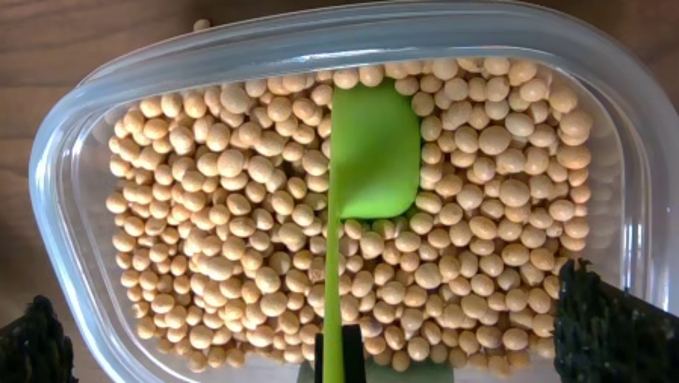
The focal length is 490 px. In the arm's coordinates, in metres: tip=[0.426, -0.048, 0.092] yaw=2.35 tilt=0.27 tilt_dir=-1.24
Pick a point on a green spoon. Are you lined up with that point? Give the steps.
Green spoon: at (374, 185)
Going straight down, the gripper lands at: (337, 223)
Gap right in the image: about 0.010 m
Gap up in the image: about 0.014 m
Image right, in the arm's axes = (cos(yaw), sin(yaw)) = (cos(2.35), sin(2.35)) = (-0.703, 0.711)
Image up, in the arm's axes = (-sin(yaw), cos(yaw)) = (-0.711, -0.703)
Move = gap right * image right + gap up * image up = 0.010 * (-0.703, 0.711) + 0.014 * (-0.711, -0.703) = (-0.017, -0.003) m
Target = tip + move = (0.426, -0.048) + (-0.017, -0.003) = (0.409, -0.051) m
Length of the move = sqrt((-0.017)^2 + (-0.003)^2) = 0.017 m
Lined up (within 0.02 m)? 0.017 < 0.02, so yes
